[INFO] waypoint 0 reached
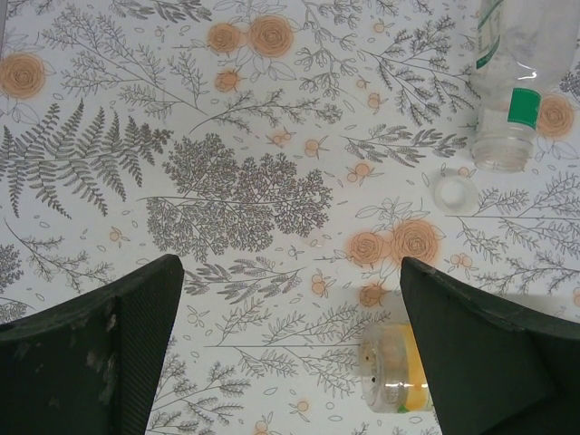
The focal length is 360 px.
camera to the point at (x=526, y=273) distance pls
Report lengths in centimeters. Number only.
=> 30.5
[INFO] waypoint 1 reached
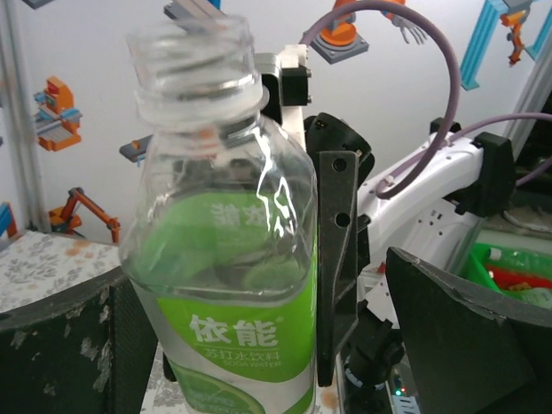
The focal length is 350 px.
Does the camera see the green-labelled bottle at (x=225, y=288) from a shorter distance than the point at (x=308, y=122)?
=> Yep.
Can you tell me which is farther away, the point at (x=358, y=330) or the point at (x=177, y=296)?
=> point at (x=358, y=330)
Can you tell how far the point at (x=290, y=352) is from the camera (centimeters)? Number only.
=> 10.6
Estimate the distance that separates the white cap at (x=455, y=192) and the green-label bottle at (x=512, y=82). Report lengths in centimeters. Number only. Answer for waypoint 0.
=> 9.4
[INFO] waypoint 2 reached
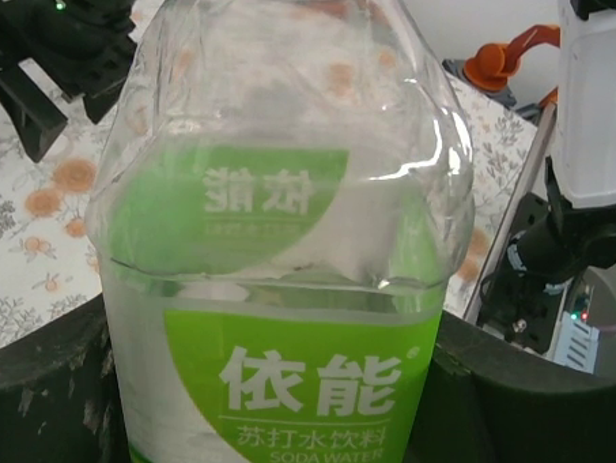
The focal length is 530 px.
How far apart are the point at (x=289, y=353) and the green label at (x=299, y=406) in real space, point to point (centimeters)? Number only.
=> 1.0
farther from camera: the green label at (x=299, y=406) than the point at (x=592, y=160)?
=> Nope.
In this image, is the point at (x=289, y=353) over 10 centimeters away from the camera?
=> Nope.
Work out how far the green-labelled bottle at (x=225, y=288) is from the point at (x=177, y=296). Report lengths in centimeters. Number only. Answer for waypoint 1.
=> 1.3
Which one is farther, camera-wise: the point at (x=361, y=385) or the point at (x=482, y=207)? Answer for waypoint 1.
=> point at (x=361, y=385)
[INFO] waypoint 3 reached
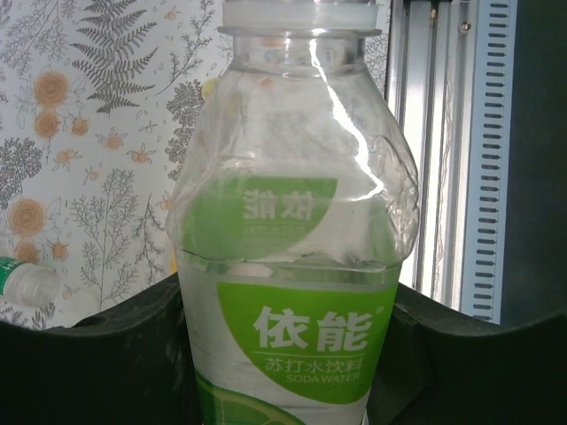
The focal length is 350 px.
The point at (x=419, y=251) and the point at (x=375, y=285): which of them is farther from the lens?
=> point at (x=419, y=251)
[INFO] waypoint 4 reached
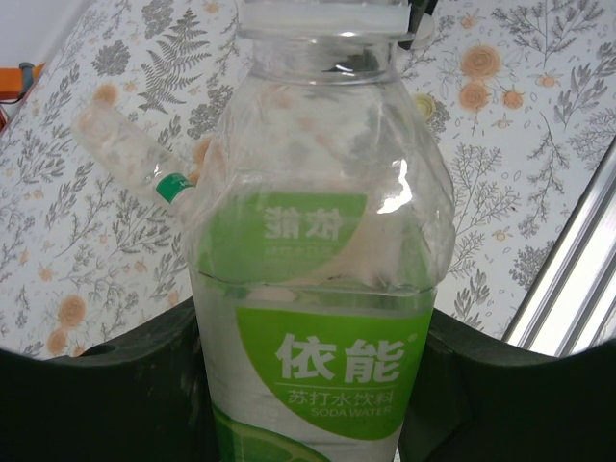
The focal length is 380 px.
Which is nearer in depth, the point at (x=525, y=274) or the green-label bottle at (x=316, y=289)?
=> green-label bottle at (x=316, y=289)
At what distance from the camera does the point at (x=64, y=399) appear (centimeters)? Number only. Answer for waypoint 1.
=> 7.6
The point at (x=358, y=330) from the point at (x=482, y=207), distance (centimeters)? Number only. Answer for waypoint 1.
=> 24.7
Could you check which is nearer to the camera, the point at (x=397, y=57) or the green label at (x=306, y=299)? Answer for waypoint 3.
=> green label at (x=306, y=299)
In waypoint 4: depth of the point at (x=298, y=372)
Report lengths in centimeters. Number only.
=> 7.8
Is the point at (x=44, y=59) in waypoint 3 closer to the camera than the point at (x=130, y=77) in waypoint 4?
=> Yep.
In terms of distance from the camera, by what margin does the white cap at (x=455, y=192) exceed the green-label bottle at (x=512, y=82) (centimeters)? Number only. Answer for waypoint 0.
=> 4.2
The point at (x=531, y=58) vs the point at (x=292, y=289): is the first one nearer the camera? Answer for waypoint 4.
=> Nope.
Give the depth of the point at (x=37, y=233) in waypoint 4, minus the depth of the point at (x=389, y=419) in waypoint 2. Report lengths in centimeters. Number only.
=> 41.7
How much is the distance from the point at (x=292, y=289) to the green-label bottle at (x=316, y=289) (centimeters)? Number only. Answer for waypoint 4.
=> 0.5
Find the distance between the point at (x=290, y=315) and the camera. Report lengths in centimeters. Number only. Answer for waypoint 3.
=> 7.3
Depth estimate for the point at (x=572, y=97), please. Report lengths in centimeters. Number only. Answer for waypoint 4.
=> 37.8
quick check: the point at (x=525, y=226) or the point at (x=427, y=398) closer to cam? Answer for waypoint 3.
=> point at (x=427, y=398)
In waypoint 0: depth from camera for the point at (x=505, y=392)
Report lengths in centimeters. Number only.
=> 7.7
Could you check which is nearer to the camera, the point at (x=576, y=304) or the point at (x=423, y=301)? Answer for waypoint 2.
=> point at (x=423, y=301)
